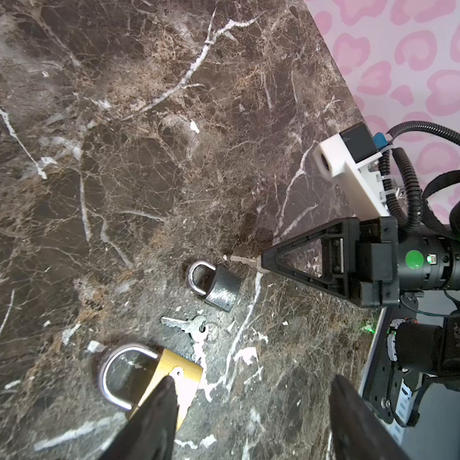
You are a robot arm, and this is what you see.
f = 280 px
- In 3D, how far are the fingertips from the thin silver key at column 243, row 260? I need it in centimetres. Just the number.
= 18.7
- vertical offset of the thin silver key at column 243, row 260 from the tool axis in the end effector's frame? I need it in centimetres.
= 6.1 down
